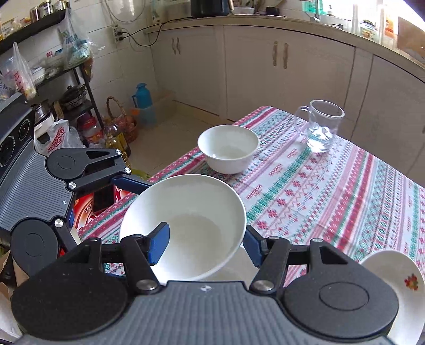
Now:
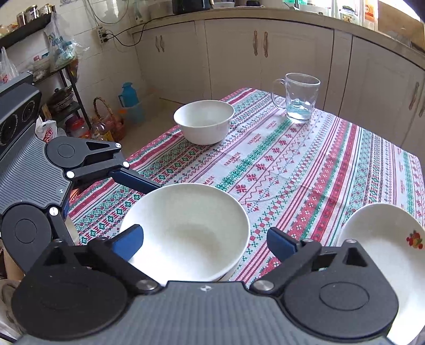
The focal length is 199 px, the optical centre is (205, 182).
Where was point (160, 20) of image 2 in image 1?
[177, 21]
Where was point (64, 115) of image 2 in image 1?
[76, 113]
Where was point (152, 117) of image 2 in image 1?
[165, 119]
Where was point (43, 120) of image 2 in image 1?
[55, 119]
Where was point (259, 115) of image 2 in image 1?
[280, 141]
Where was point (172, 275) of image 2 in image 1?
hidden
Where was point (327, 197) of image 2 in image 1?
[339, 236]
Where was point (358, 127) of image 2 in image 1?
[374, 158]
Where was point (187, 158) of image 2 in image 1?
hidden
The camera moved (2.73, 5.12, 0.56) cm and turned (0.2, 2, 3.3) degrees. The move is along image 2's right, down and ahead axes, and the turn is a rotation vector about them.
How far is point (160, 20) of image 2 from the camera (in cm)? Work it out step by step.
Same point in image 1: (177, 21)
Lens distortion: too large to triangulate
Estimated depth ~ 102.7 cm
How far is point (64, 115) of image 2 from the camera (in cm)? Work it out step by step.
Same point in image 1: (76, 113)
Lens distortion: too large to triangulate
Estimated depth ~ 105.4 cm
